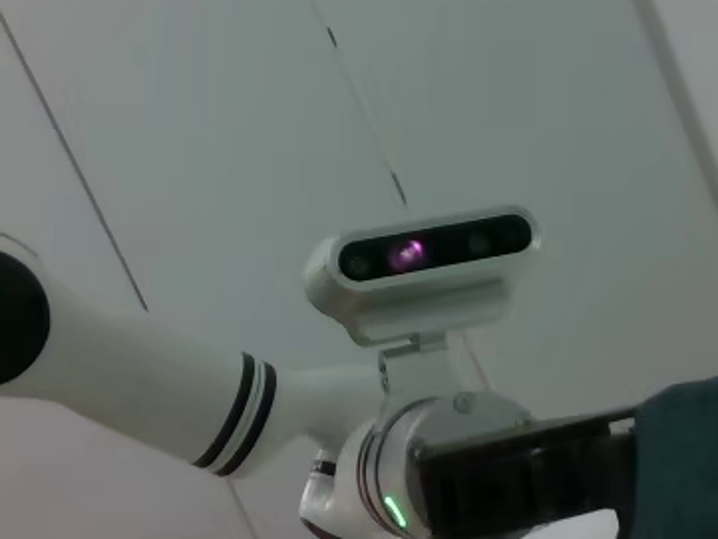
- whats closer to the camera point (599,263) or point (10,325)
[A] point (10,325)
[B] point (599,263)
- A
- how far away is point (452,60) from the camera in this shot
[A] 1.53 m
[B] 0.86 m
[C] 2.74 m
[D] 0.48 m
- A
- Give me the depth of point (699,307).
[A] 3.15 m
[B] 1.57 m
- B
